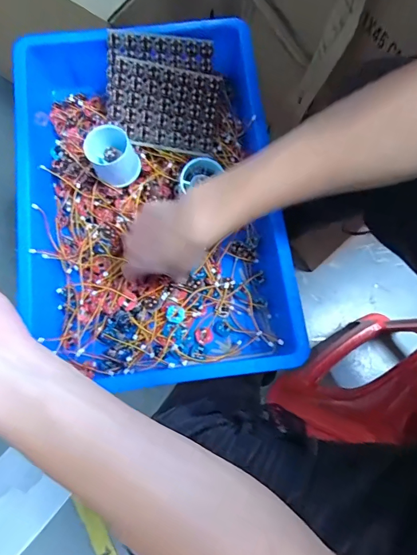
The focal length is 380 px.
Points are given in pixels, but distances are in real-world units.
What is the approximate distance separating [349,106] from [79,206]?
0.335 m

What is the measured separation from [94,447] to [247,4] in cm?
68.6

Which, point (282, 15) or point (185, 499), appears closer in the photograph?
point (185, 499)

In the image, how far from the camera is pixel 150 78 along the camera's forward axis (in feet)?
1.531

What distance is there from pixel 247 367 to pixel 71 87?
1.479 feet

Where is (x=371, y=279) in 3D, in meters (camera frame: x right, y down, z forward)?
(0.407, 0.005, 0.948)

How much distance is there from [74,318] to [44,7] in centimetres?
51.2

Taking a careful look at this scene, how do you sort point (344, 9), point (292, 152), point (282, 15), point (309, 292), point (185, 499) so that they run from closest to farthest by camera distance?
1. point (185, 499)
2. point (292, 152)
3. point (344, 9)
4. point (282, 15)
5. point (309, 292)

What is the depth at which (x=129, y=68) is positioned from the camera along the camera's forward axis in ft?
1.522

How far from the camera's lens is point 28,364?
231 millimetres

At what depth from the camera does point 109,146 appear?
17.94 inches

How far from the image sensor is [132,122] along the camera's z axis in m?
0.465

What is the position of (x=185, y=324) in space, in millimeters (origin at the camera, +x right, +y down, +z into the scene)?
(-28, 56, 456)

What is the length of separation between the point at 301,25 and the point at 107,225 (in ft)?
1.319

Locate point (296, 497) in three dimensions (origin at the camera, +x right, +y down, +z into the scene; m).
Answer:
(0.066, 0.165, 0.285)

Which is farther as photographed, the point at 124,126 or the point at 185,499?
the point at 124,126

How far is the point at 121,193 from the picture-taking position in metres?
0.479

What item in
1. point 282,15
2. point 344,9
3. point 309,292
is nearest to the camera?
point 344,9

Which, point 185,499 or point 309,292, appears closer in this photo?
point 185,499

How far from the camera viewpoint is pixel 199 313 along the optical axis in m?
0.461

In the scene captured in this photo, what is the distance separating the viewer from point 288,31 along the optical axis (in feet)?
1.872

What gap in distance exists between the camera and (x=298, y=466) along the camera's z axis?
306mm

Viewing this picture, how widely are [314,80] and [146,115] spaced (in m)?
0.246
